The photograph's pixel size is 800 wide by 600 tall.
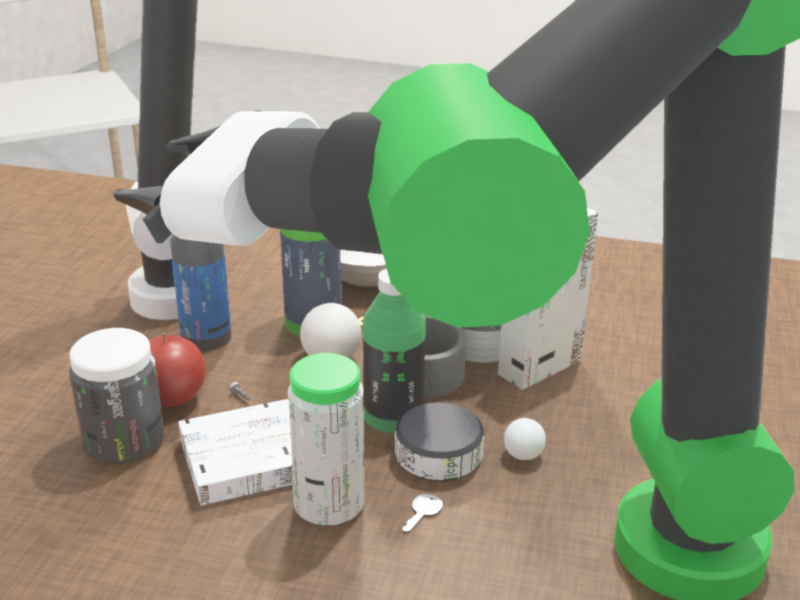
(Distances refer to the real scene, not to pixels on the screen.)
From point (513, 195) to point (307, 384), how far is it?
42.9 centimetres

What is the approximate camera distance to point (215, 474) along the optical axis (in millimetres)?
952

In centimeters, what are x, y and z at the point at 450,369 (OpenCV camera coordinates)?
(5.3, 7.3, 109.2)

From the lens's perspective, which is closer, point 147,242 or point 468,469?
point 468,469

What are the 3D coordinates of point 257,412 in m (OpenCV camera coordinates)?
(-0.141, 0.111, 1.034)

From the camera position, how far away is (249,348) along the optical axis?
3.863ft

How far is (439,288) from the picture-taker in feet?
1.597

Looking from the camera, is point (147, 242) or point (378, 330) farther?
point (147, 242)

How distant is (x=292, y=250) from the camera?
1.148 metres

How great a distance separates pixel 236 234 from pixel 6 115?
2.439m

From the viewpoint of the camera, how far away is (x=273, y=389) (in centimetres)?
110.9

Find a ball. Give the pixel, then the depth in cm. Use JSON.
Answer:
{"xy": [524, 439], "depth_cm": 98.8}

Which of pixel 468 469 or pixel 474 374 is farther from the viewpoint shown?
pixel 474 374

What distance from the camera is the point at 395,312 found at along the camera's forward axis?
989 millimetres

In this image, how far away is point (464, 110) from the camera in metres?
0.482

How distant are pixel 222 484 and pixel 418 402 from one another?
0.214 metres

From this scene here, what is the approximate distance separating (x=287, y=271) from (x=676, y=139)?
572mm

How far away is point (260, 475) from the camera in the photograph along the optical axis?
3.142 ft
